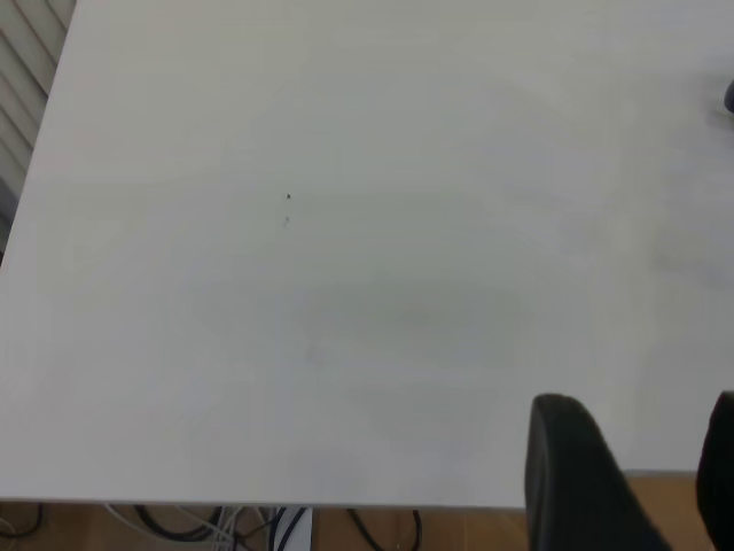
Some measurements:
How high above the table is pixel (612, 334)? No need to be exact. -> 0.00 metres
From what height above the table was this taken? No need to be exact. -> 0.48 metres
